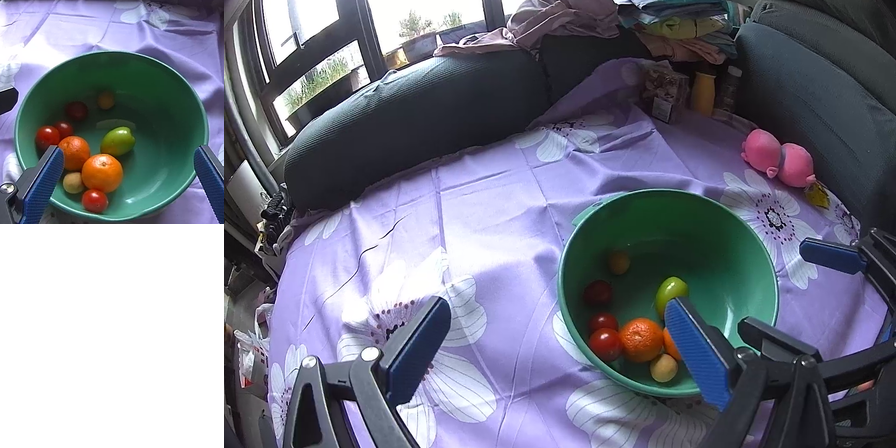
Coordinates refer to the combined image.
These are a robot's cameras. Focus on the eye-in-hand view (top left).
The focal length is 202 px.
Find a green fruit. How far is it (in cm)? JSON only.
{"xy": [117, 141], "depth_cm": 23.2}
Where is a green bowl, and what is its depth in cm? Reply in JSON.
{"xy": [177, 98], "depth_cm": 24.5}
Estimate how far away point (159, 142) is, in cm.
25.8
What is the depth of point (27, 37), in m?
0.380
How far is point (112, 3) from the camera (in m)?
0.505
